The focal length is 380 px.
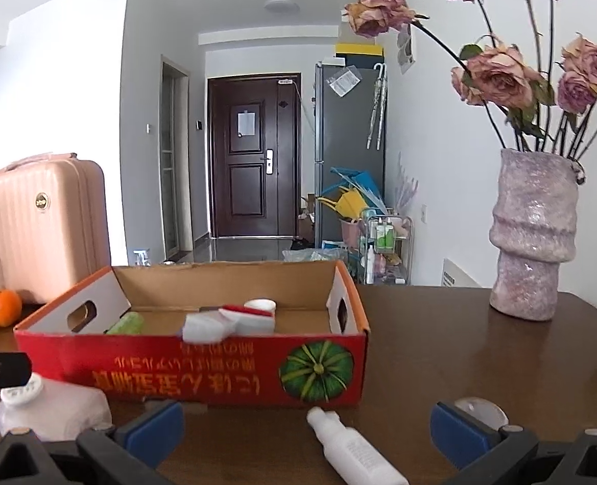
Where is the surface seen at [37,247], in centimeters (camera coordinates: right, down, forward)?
(-41.1, -1.2, 50.1)

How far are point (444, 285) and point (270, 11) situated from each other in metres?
3.60

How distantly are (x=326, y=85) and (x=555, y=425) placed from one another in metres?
3.01

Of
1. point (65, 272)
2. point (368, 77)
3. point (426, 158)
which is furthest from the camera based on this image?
point (368, 77)

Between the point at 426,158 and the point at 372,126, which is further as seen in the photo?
the point at 372,126

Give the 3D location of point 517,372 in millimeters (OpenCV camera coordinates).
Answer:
(234, 128, 338)

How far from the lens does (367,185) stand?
2.59 metres

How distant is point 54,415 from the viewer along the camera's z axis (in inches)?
8.32

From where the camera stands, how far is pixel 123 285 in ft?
1.66

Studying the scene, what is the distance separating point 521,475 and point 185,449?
0.24 m

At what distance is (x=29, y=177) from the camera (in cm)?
47.6

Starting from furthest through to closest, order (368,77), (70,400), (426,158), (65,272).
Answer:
(368,77) > (426,158) > (65,272) > (70,400)

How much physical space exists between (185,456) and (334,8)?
14.000 ft

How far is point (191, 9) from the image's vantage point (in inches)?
133.43

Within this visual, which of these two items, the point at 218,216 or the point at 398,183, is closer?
the point at 398,183

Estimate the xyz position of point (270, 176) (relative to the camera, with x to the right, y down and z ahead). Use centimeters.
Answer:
(-35.5, -84.1, 479.7)

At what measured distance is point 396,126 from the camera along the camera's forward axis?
2511mm

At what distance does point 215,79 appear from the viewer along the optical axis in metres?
4.55

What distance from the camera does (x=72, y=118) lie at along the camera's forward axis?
252.0 centimetres

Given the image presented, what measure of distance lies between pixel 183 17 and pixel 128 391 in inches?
172.02

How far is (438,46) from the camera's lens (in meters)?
1.50

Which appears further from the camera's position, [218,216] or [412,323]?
[218,216]

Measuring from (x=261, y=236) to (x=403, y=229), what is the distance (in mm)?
3115
